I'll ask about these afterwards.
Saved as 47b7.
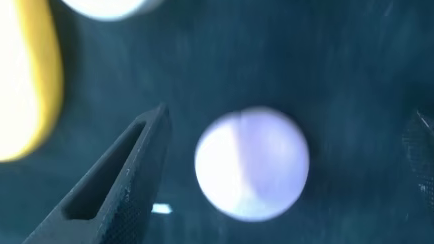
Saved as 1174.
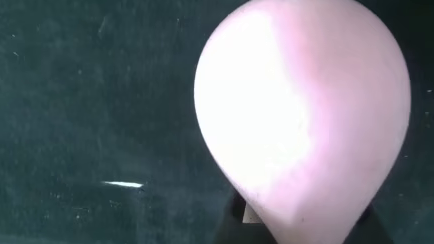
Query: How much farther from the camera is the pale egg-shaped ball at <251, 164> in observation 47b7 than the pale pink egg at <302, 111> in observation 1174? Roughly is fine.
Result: 10 cm.
